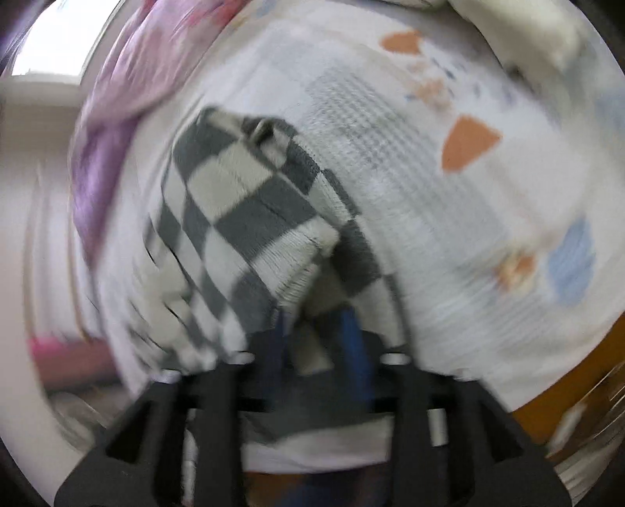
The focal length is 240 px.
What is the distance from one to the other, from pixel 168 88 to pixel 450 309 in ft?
1.96

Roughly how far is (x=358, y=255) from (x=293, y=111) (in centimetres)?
16.2

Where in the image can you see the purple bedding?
[113, 129]

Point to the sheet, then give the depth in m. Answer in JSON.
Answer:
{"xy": [449, 218], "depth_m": 0.155}

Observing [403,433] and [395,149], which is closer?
[403,433]

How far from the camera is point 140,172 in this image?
407mm

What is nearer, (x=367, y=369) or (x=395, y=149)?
(x=367, y=369)

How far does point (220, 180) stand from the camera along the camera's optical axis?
0.494 feet

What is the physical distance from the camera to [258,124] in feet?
0.45

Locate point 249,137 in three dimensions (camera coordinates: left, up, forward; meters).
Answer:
(0.040, 0.075, 0.141)

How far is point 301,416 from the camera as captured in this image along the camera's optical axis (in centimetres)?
13.7

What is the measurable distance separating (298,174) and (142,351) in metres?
0.58

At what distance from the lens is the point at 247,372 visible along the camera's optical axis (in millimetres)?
73

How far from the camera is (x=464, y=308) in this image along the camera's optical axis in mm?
152

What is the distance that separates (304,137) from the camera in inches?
8.17

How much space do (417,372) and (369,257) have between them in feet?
0.30

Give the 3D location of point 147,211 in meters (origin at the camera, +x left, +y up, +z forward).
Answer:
(0.313, 0.079, 0.381)

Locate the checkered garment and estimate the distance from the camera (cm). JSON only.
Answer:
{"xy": [242, 203], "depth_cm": 14.6}

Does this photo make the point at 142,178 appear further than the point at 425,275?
Yes

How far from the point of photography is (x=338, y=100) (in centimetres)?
18.7
